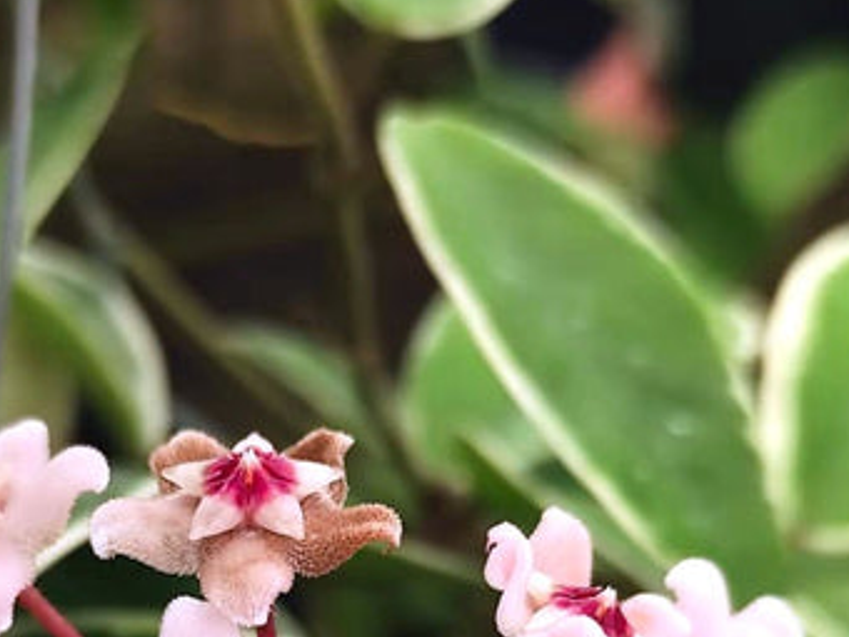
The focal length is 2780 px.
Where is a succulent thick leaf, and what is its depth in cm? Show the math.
Location: (593, 338)
Edges: (418, 113), (777, 583)
Span in pixels = √((777 − 418)² + (583 − 113)²) = 591 px
Real span ≈ 4.0 cm
Depth = focal length × real span ÷ span in pixels = 2780 × 4.0 ÷ 591 = 18.8 cm
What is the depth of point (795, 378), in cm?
21.1
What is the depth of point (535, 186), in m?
0.19
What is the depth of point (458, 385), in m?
0.23
